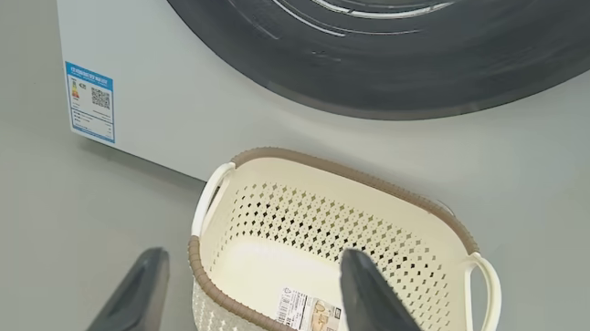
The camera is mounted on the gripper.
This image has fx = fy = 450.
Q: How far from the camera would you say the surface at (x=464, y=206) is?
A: The surface at (x=464, y=206) sits 0.516 meters from the camera.
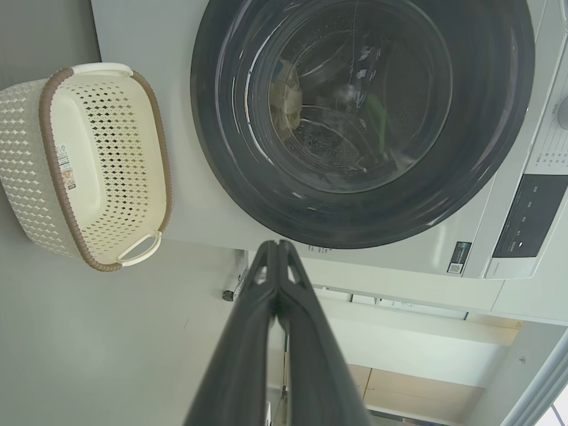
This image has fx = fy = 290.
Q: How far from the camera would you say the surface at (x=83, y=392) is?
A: The surface at (x=83, y=392) sits 0.547 meters from the camera.
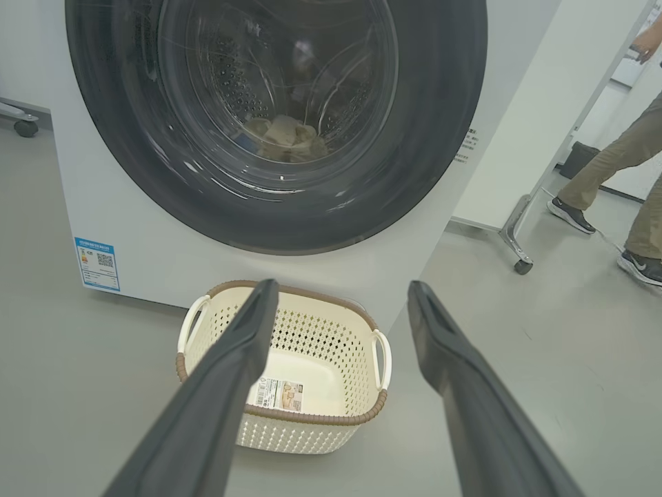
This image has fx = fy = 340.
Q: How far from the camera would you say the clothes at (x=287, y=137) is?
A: The clothes at (x=287, y=137) sits 0.488 meters from the camera.
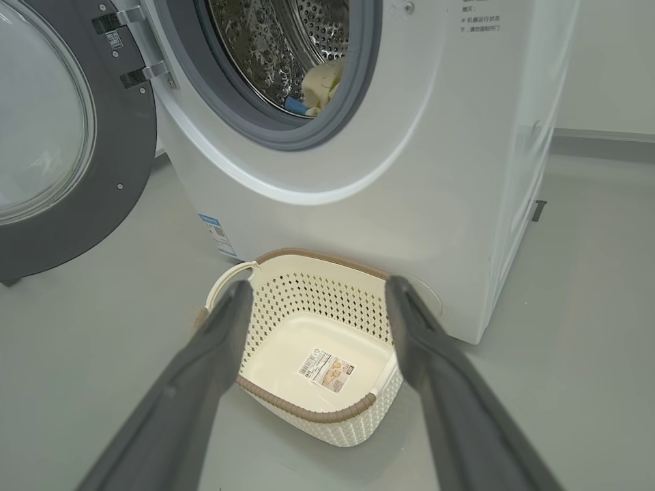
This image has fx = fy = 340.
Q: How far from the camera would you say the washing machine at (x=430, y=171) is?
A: The washing machine at (x=430, y=171) sits 0.336 meters from the camera.
